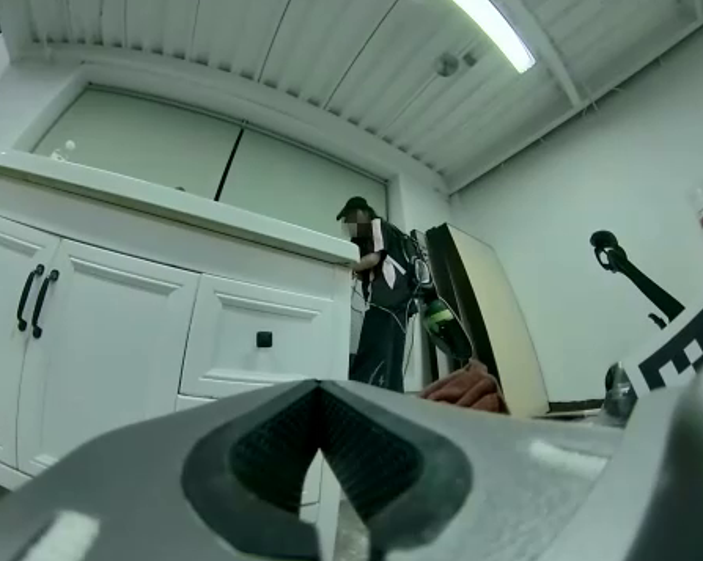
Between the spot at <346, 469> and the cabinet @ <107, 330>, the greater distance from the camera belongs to the cabinet @ <107, 330>.
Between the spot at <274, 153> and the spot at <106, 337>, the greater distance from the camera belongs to the spot at <274, 153>.
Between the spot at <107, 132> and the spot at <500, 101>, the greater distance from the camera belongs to the spot at <500, 101>.
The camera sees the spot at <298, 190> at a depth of 2.06 m.
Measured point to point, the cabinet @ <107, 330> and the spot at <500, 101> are 3.11 m apart.
